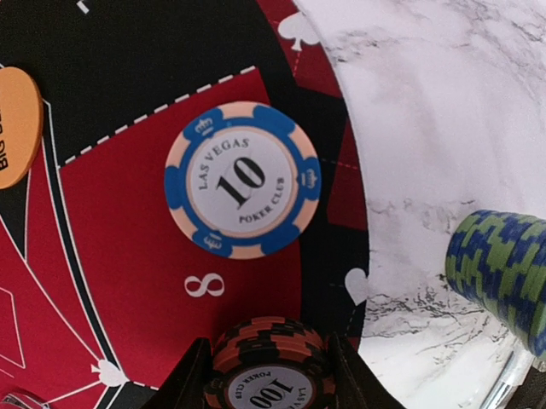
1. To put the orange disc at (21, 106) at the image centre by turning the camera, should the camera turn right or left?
Left
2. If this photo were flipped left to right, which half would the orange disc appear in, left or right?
Right
